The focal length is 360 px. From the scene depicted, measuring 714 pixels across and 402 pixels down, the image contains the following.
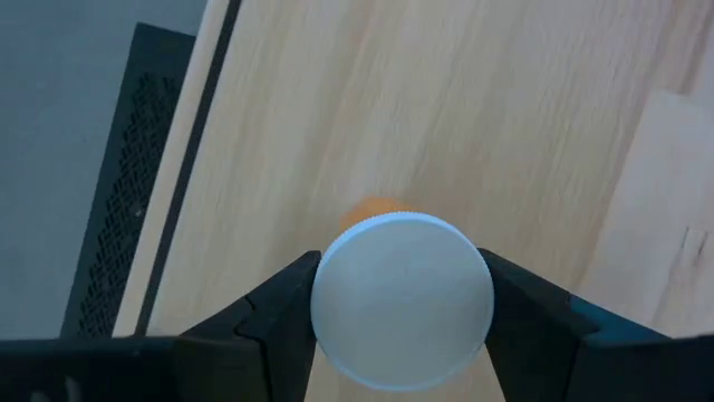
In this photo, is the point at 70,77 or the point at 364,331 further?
the point at 70,77

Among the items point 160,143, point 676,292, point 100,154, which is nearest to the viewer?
point 676,292

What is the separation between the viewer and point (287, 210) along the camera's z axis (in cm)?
18.3

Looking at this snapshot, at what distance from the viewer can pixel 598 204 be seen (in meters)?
0.17

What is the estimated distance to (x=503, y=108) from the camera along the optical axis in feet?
0.56

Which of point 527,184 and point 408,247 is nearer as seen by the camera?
point 408,247

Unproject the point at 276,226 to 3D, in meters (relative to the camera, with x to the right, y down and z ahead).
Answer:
(-0.043, 0.011, 0.184)

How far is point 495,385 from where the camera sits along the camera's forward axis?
0.572ft

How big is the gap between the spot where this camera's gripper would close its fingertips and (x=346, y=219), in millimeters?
70

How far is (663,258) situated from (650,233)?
1.6 centimetres

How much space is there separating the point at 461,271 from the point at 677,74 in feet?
0.71

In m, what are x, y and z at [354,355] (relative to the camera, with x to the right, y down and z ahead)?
(-0.002, 0.036, 0.085)

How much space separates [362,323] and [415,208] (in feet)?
0.33

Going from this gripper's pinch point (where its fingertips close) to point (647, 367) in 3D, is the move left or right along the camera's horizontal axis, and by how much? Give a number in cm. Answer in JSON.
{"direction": "right", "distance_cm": 2.7}

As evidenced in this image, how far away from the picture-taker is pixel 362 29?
17.6 centimetres

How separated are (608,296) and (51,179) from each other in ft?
4.96

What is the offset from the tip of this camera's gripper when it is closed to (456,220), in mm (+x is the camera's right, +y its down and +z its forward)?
(36, -11, 65)

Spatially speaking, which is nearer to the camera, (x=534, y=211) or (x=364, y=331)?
(x=364, y=331)

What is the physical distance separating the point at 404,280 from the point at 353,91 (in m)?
0.12

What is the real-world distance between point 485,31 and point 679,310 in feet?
0.64

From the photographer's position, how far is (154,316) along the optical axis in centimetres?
19.4

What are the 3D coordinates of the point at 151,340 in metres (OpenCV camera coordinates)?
(-0.021, 0.014, 0.036)

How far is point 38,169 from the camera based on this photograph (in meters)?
1.18

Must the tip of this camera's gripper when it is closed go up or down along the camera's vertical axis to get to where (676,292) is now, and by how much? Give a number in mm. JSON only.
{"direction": "down", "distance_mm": 32}

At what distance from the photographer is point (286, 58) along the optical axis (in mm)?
180

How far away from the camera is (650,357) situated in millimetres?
46

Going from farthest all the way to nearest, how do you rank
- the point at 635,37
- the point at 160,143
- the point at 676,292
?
the point at 160,143
the point at 676,292
the point at 635,37
